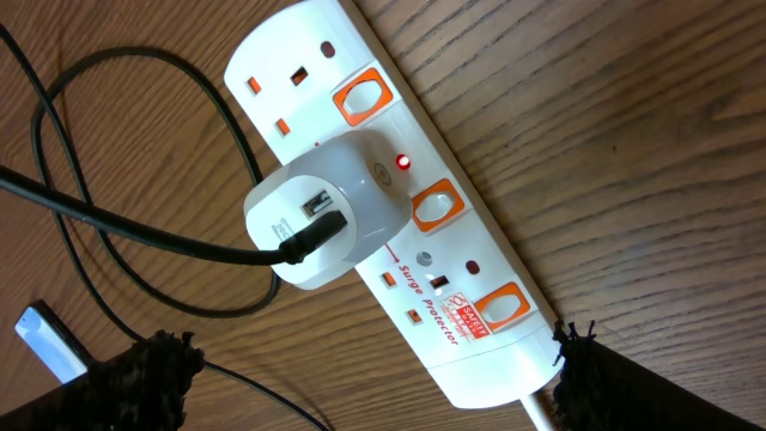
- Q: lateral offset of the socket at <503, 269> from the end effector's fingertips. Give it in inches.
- 2.1 inches to the right, approximately.
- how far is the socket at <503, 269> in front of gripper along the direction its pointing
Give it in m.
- The socket at <503, 269>: 0.071 meters.
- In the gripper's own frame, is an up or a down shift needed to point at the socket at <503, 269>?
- Move down.
